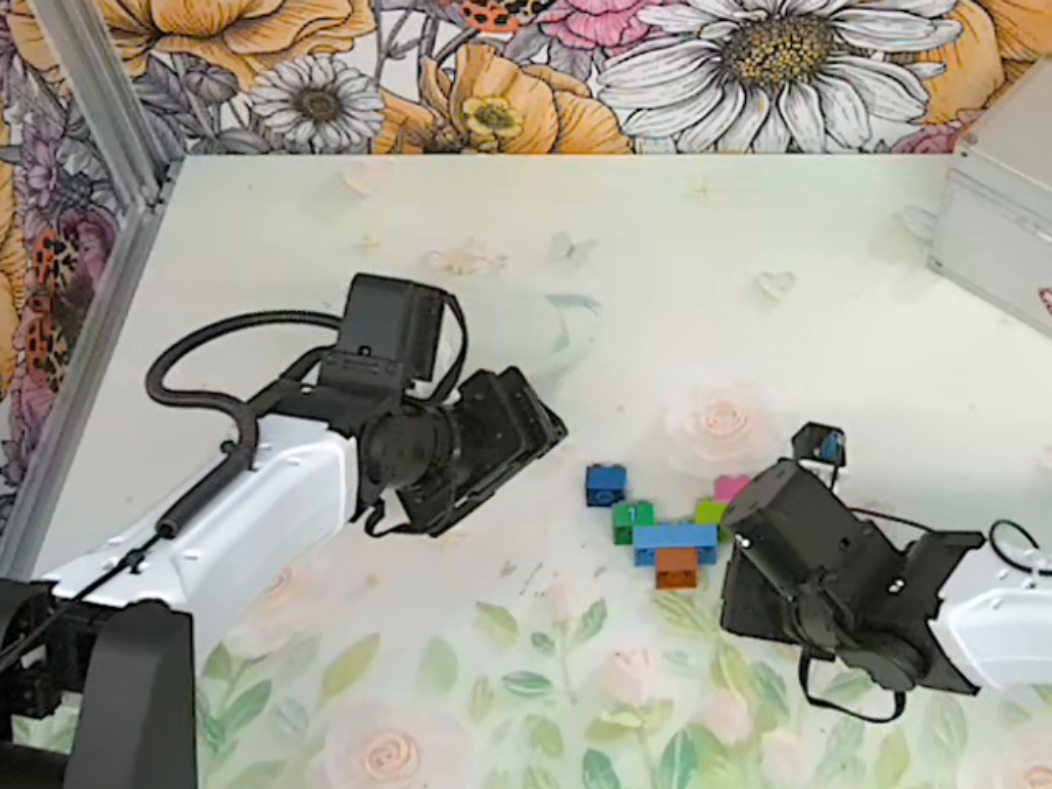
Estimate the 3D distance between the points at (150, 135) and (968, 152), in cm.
79.9
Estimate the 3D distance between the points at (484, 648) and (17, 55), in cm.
63.4
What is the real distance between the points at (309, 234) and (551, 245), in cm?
23.4
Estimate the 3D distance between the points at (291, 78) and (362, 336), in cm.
54.5
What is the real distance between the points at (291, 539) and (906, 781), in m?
0.483
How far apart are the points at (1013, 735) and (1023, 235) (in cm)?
39.6
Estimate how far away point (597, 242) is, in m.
1.178
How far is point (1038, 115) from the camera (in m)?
1.060
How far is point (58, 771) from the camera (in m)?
0.450
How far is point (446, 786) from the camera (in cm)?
86.1
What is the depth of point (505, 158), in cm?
126.9
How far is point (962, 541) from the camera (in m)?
0.676
